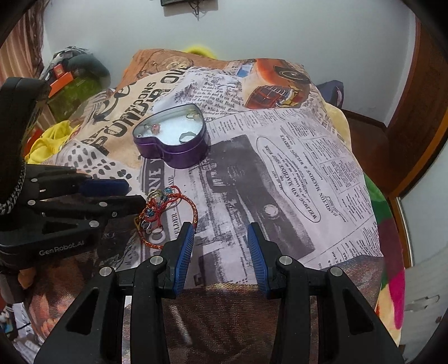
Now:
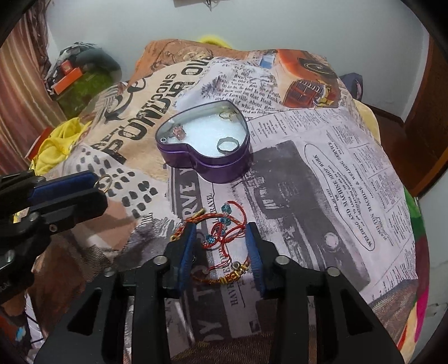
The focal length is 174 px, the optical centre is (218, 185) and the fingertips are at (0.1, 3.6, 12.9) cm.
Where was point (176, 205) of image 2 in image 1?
[145, 185]
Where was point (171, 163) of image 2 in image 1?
[144, 155]
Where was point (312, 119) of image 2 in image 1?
[270, 117]
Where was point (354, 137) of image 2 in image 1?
[309, 131]
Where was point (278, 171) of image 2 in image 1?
[229, 158]
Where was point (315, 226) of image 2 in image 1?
[257, 199]
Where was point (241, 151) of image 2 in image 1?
[196, 141]
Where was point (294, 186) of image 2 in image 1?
[242, 169]
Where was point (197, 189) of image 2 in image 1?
[162, 173]
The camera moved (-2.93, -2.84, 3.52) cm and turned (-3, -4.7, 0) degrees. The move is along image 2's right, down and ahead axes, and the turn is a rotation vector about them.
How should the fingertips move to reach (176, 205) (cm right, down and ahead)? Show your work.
Same point in image 1: (145, 185)
Lens distortion: small
With the camera's turn undone = (145, 185) rotated by (3, 4.7, 0) degrees = (161, 176)
Parallax in y = 176 − 205 = -29 px
Pixels from centre = 176 − 185 = -9 px
Depth = (focal length × move down − pixels from centre × move ahead) ÷ parallax = (174 × (-2.84) − (-9) × 3.52) ÷ (-29) = (-494.16 − (-31.68)) ÷ (-29) = -462.48 ÷ (-29) = 15.9 cm
Right of the camera = (x − centre x) × depth ÷ focal length = (176 − 218) × 15.9 ÷ 174 = -3.8 cm
Down from the camera = (y − centre y) × depth ÷ focal length = (205 − 185) × 15.9 ÷ 174 = 1.8 cm
Offset = (right, down, depth) − fingertips = (-3.8, 1.8, 15.9) − (0.1, 3.6, 12.9) = (-3.9, -1.8, 3.0) cm
If I closed now, would that point be between the fingertips? no
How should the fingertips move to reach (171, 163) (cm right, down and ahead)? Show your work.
Same point in image 1: (144, 155)
Lens distortion: too large to triangulate
Depth ≈ 18.5 cm
Right of the camera = (x − centre x) × depth ÷ focal length = (171 − 218) × 18.5 ÷ 174 = -5.0 cm
Down from the camera = (y − centre y) × depth ÷ focal length = (163 − 185) × 18.5 ÷ 174 = -2.3 cm
Offset = (right, down, depth) − fingertips = (-5.0, -2.3, 18.5) − (0.1, 3.6, 12.9) = (-5.1, -5.9, 5.6) cm
If I closed now, would that point be between the fingertips? no
